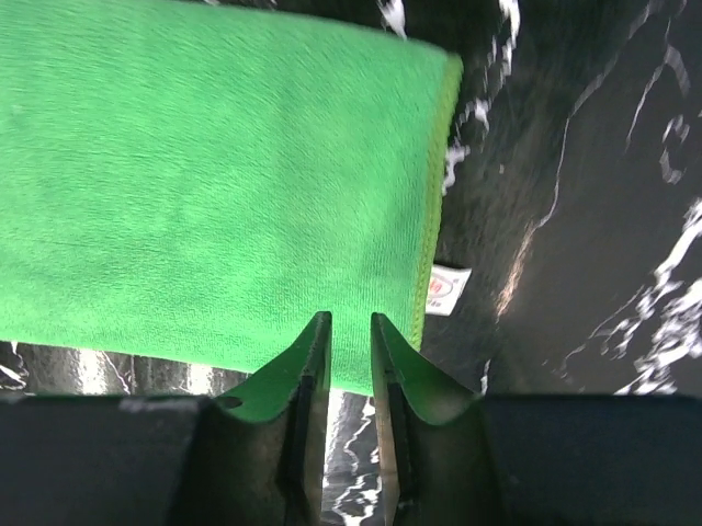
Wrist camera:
What's the distance to pixel (417, 266) from the camera position (millimeters)? Format: JSON
=> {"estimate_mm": 173}
Tell me how far into the scene pixel (621, 305) sits, measured from the camera. Use millimeters. Format: JSON
=> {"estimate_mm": 191}
Which one is closer to the lens, pixel (246, 30) or pixel (240, 495), in this image? Format: JSON
=> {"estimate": "pixel (240, 495)"}
If I'm looking through this camera, how far away is pixel (131, 277) (millimeters)? Format: JSON
=> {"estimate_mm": 184}
Please tell me the depth of pixel (40, 45) as seen from the camera. Use millimeters. Format: JSON
=> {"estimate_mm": 151}
Estimate depth: pixel (670, 310). Use millimeters. Format: JSON
=> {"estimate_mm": 191}
